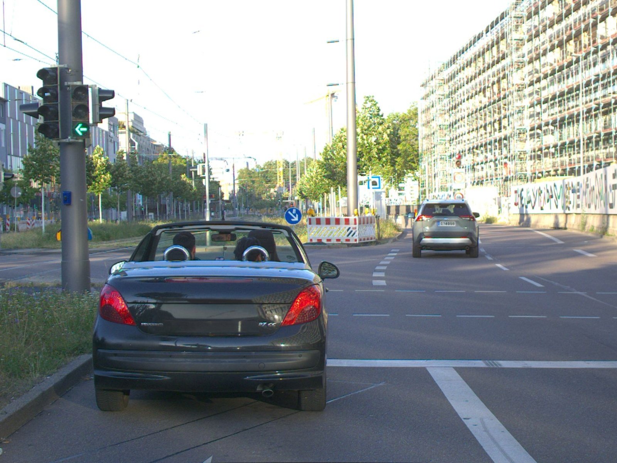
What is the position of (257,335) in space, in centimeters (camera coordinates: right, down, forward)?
(-35, 70, 902)

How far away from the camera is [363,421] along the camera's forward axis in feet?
30.7

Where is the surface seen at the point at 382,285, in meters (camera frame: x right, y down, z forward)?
(1.37, 0.99, 24.39)

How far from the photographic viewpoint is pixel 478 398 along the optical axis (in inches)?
410

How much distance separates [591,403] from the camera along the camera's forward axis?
33.6ft

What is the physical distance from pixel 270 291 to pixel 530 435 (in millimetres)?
2003

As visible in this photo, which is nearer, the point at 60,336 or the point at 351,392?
the point at 351,392

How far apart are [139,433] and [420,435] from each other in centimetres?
186

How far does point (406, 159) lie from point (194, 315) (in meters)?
44.6

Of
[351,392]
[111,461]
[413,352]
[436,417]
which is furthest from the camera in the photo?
[413,352]

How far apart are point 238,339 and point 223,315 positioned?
243 mm

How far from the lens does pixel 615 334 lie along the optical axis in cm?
1556

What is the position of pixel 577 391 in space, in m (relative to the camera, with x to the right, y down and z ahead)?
(2.21, 1.30, 10.86)

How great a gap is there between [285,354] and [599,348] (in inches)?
234

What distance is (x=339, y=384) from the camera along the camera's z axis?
11160 mm

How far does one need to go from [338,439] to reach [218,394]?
3.27 feet

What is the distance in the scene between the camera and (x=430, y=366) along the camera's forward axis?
12477mm

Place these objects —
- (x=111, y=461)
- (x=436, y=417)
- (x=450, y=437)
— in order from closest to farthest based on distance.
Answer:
(x=111, y=461), (x=450, y=437), (x=436, y=417)

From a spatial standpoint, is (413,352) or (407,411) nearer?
(407,411)

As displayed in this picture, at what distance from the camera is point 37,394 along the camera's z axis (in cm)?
975

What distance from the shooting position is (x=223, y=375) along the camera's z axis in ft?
29.6

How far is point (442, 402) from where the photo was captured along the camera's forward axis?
33.6 feet
